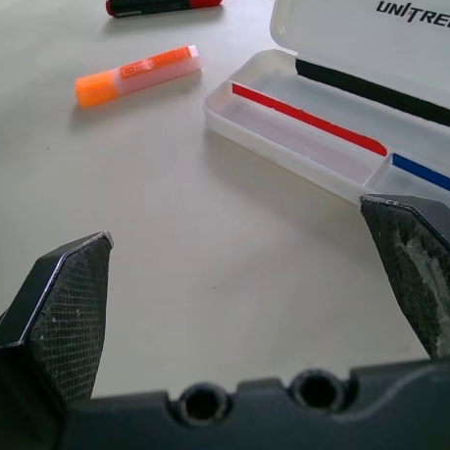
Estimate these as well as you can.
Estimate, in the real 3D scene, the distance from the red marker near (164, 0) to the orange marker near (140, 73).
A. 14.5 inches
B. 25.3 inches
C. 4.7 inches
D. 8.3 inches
C
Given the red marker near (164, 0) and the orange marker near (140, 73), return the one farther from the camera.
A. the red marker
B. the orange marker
A
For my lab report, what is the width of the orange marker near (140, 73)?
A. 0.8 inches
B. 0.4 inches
A
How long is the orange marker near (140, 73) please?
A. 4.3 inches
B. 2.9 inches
A
